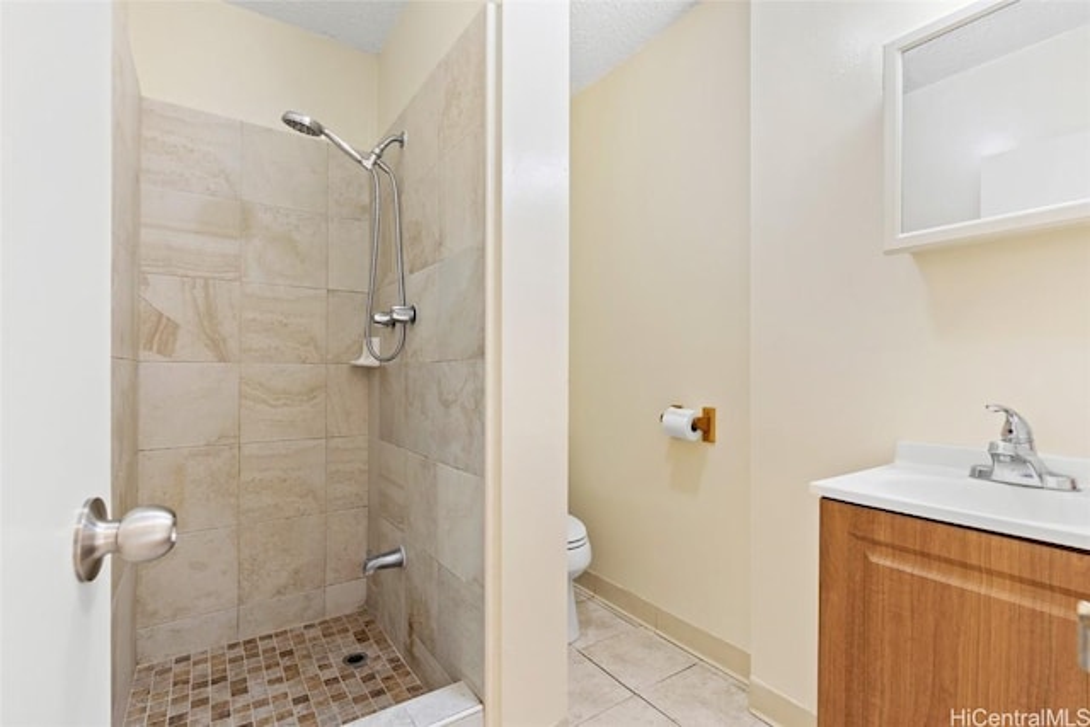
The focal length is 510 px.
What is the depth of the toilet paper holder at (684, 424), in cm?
181.6
